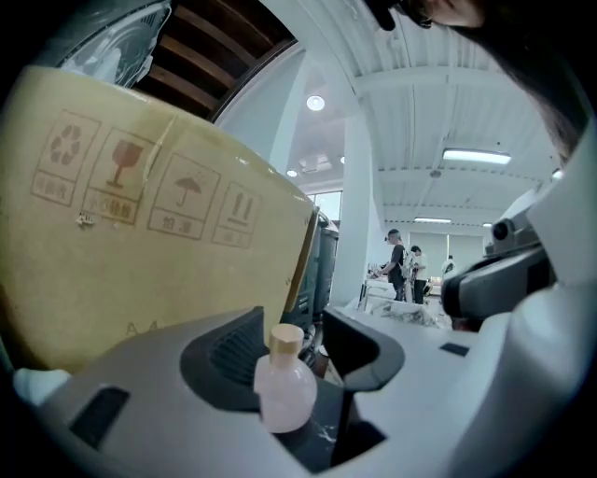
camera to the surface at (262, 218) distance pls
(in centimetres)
18.0 centimetres
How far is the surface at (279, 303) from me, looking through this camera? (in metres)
0.251 metres
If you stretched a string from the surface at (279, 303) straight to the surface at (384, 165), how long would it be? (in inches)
119.4 inches
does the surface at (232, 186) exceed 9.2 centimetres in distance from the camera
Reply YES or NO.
YES
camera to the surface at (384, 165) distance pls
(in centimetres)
225.9 centimetres
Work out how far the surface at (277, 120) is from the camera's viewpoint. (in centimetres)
50.5 centimetres
